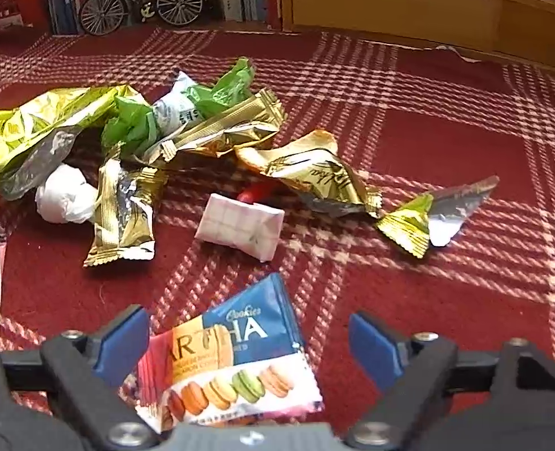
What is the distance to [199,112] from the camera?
279mm

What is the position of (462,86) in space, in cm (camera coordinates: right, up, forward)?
(17.7, 12.9, 35.5)

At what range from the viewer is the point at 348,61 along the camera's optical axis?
0.39 metres

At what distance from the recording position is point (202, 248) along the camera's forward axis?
0.746ft

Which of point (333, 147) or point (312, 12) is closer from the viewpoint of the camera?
point (333, 147)

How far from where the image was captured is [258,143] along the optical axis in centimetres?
24.7

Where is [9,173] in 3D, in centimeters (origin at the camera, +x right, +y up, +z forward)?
(-16.5, 3.2, 22.0)

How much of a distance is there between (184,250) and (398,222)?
0.389ft

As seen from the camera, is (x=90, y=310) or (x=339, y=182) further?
(x=339, y=182)

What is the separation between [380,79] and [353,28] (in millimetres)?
129

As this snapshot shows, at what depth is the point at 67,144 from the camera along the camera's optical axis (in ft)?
0.79

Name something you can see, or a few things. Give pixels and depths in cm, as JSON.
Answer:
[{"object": "tabletop", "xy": [511, 204], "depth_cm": 24.5}, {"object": "red scrap", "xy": [258, 192], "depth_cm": 24.4}]

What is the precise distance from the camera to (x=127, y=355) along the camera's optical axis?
108 mm

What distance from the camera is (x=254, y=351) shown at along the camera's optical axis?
143 millimetres

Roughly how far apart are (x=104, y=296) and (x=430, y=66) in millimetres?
361

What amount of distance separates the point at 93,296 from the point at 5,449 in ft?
0.57

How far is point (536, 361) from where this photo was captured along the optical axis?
7.9 cm
